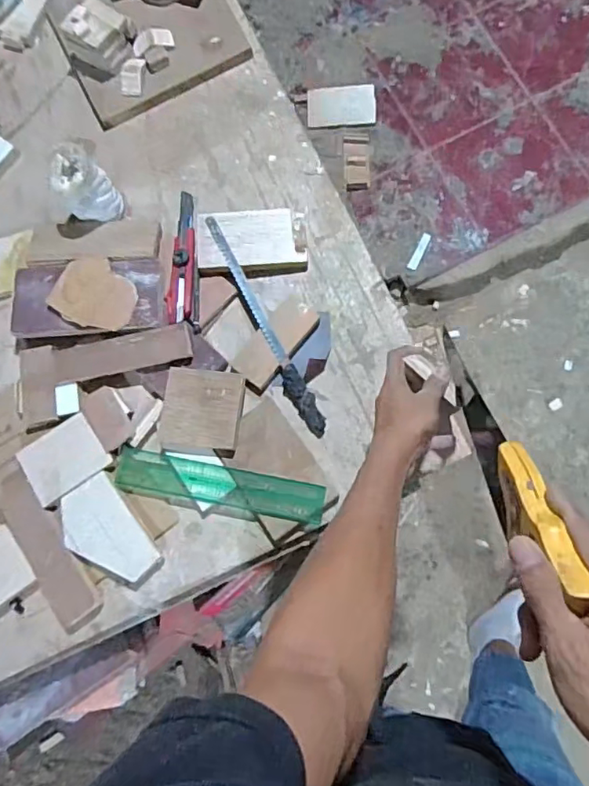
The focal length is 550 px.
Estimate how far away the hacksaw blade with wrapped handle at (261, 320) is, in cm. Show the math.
Endpoints: (204, 220), (322, 435)
True span ≈ 31.7 cm
Apparent span = sqrt((322 - 204)^2 + (435 - 220)^2) = 245 px
Distance = focal length * true span / apparent span = 550 * 31.7 / 245 = 71.2 cm
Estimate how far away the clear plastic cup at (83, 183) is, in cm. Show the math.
Endpoints: (61, 145), (114, 221)
True span ≈ 12.3 cm
Apparent span = sqrt((114 - 61)^2 + (221 - 145)^2) = 93 px
Distance = focal length * true span / apparent span = 550 * 12.3 / 93 = 72.7 cm
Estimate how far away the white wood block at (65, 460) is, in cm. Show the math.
Endpoints: (28, 482), (97, 436)
True span ≈ 10.3 cm
Apparent span = sqrt((97 - 28)^2 + (482 - 436)^2) = 83 px
Distance = focal length * true span / apparent span = 550 * 10.3 / 83 = 68.3 cm
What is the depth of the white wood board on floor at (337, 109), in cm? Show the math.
Endpoints: (306, 108), (376, 105)
True span ≈ 18.5 cm
Apparent span = sqrt((376 - 306)^2 + (108 - 105)^2) = 70 px
Distance = focal length * true span / apparent span = 550 * 18.5 / 70 = 145.4 cm
